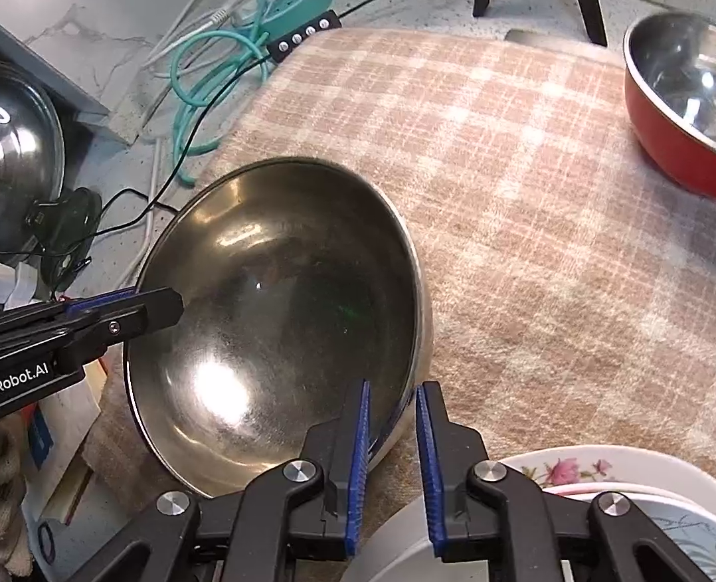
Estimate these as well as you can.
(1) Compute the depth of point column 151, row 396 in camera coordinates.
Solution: 173 mm.
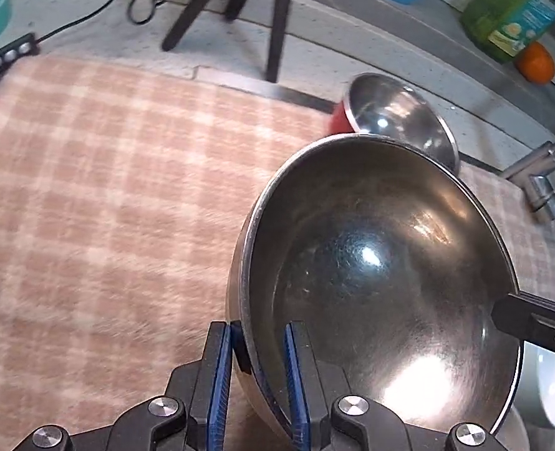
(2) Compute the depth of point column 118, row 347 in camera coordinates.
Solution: 191 mm.
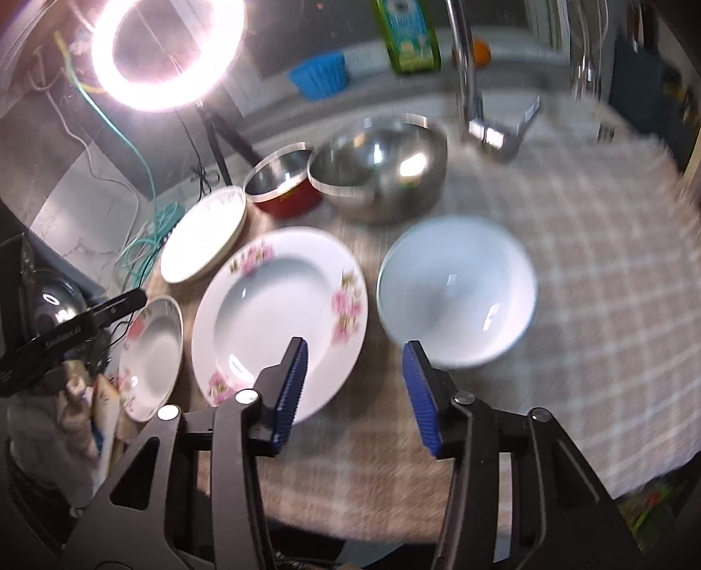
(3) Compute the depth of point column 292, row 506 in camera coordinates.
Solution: 188 mm.
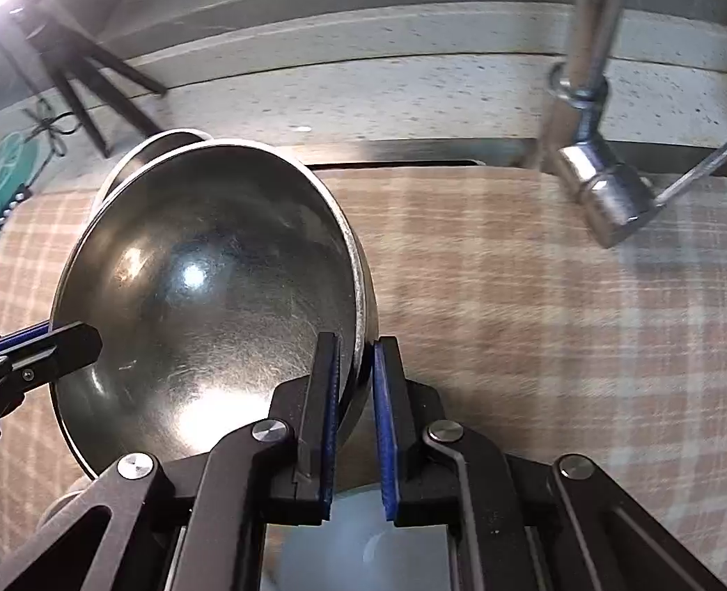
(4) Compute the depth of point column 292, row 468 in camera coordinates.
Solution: 76 mm.
